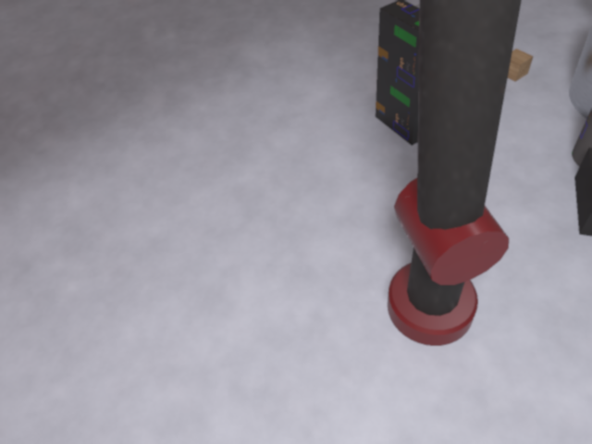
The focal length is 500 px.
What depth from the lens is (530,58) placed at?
836 mm

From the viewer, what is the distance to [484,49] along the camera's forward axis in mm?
291

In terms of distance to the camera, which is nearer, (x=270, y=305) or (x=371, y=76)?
(x=270, y=305)

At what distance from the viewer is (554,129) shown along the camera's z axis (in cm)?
77.0

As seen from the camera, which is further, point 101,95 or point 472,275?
point 101,95

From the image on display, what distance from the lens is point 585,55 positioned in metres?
0.751

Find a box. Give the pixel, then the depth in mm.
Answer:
(399,69), 710 mm

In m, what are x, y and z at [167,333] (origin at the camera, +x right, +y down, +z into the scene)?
(-0.156, 0.135, 0.604)

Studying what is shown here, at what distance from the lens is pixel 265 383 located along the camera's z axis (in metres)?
0.553

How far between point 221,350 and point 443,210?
1.031ft

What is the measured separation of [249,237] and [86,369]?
0.259m

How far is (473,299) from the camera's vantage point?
1.828 ft

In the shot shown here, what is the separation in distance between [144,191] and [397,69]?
41.8 cm

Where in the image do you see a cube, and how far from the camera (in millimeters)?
(519, 65), 829 millimeters

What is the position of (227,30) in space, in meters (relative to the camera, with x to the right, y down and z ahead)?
(-0.146, -0.406, 1.050)

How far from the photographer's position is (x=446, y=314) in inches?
21.57

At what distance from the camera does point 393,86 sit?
74.0 centimetres

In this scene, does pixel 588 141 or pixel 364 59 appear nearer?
pixel 588 141

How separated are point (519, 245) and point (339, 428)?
12.95 inches
